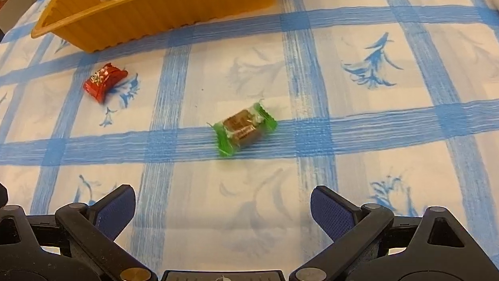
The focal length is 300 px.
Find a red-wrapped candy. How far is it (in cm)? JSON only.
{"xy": [104, 82], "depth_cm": 26.2}
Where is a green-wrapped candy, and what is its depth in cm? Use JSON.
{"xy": [244, 128], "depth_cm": 19.9}
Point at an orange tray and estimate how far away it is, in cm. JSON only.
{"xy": [183, 8], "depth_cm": 27.1}
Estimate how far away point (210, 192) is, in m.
0.20
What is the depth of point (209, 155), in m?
0.21
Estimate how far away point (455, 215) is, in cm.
14.0
